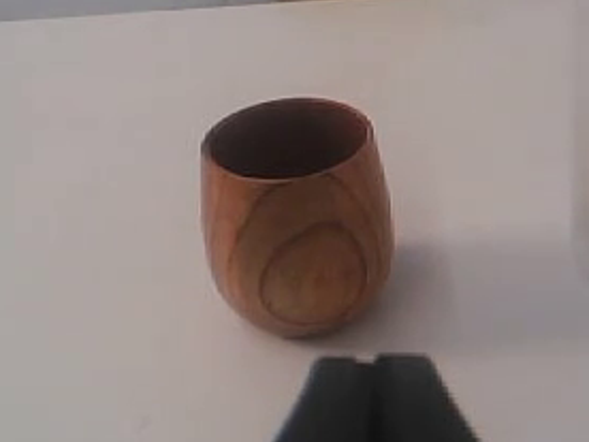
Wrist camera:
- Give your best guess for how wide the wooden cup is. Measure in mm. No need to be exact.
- 69 millimetres.
